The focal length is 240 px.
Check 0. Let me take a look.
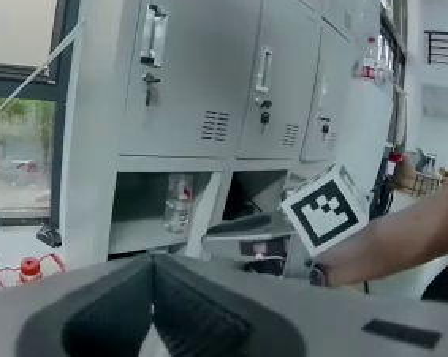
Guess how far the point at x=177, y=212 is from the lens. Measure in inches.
25.0
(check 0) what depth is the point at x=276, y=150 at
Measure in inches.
27.1
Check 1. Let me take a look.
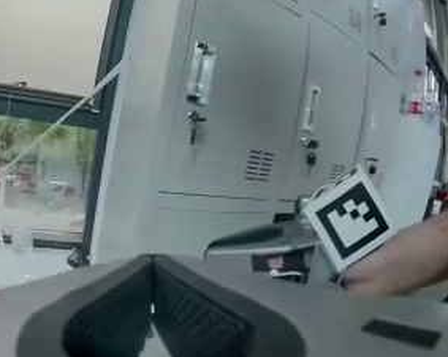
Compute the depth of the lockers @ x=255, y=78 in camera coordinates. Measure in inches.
18.0
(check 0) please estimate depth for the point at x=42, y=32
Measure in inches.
28.4
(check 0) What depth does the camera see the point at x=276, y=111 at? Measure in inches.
24.9
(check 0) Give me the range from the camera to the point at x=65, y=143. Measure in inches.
33.2
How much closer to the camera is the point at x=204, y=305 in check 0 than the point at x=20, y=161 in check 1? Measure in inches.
30.9
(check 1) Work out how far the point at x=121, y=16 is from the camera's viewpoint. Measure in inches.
34.0
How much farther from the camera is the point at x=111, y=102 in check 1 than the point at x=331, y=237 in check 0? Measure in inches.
26.3
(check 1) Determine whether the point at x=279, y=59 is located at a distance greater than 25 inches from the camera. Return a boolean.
False
